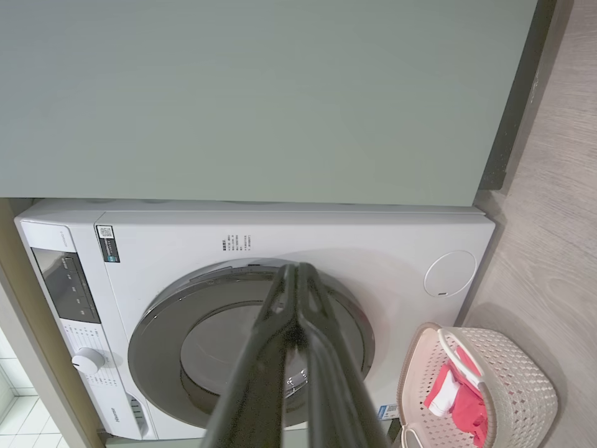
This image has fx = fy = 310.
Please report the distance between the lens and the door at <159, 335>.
55.6 cm
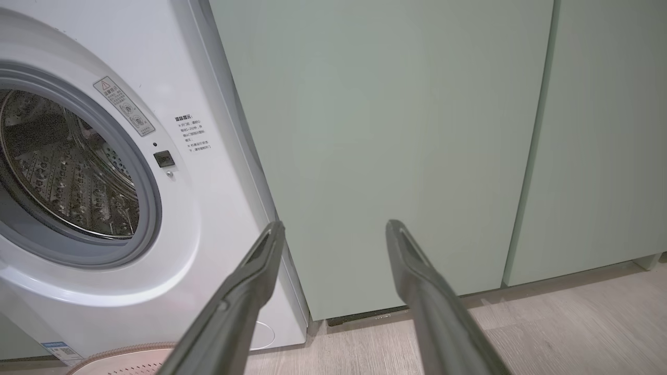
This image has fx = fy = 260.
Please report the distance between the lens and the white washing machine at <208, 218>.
40.6 cm
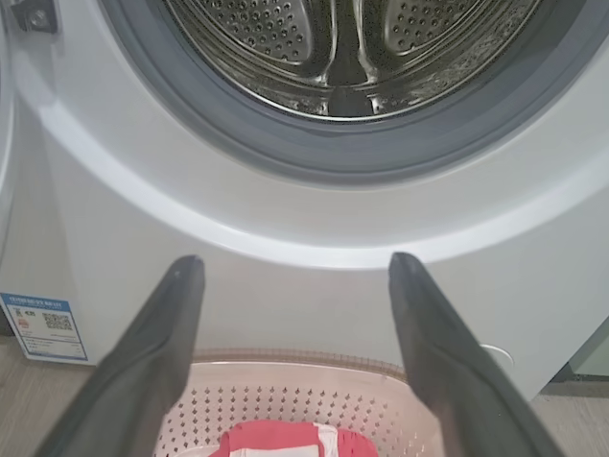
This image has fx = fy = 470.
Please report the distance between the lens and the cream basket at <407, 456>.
46.7 cm
